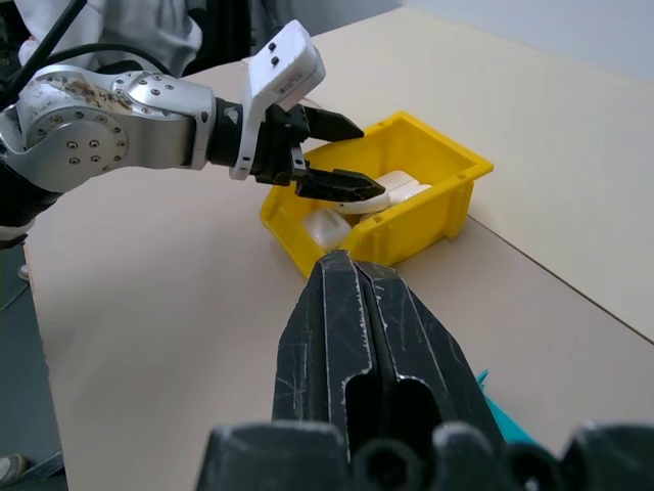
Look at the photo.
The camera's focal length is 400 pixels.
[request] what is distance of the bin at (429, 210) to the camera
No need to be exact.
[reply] The estimated depth of the bin at (429, 210) from the camera is 33cm.
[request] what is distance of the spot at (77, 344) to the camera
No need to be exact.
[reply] The estimated depth of the spot at (77, 344) from the camera is 33cm.
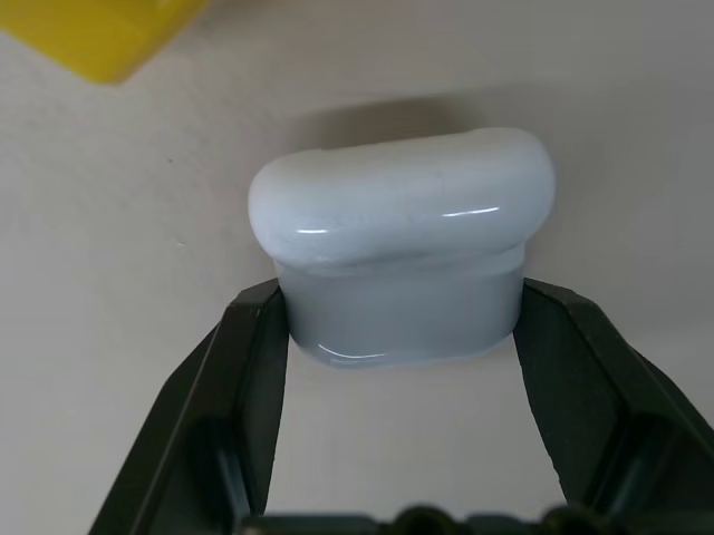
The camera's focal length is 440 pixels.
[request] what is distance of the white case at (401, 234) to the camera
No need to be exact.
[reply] The estimated depth of the white case at (401, 234) from the camera is 7cm.
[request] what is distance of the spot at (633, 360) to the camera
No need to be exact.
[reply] The estimated depth of the spot at (633, 360) from the camera is 7cm.
